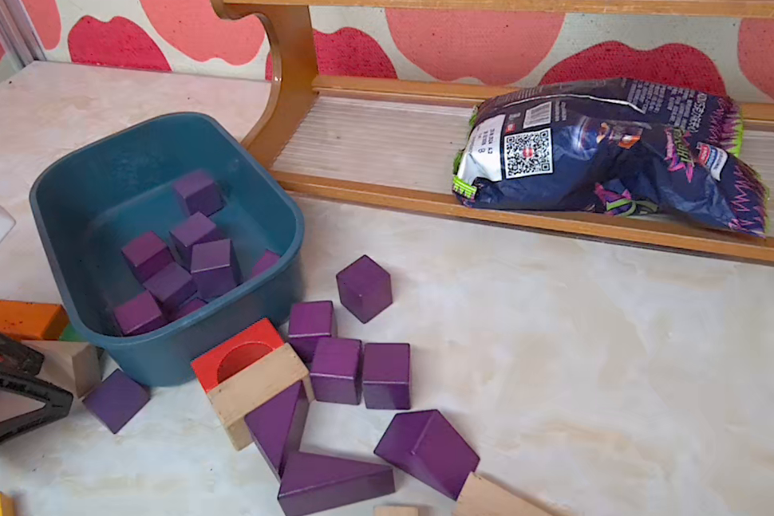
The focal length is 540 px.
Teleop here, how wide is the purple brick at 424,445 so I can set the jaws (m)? The purple brick at 424,445: about 0.035m.
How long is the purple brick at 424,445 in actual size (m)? 0.053m end to end.
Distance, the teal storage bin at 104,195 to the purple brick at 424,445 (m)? Straight line: 0.367m.
